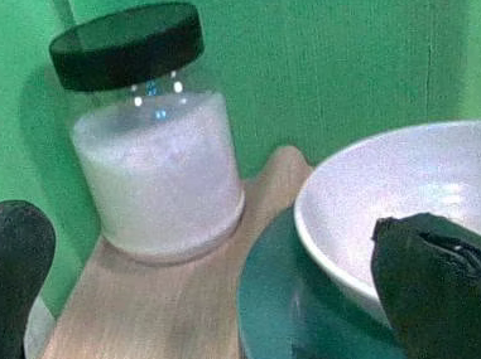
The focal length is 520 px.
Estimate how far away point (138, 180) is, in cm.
30.9
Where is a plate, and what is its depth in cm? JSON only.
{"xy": [287, 299], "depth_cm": 25.6}
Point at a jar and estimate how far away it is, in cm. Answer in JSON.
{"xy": [149, 126], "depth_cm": 29.8}
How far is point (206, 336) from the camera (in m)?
0.275
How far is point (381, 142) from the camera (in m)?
0.296
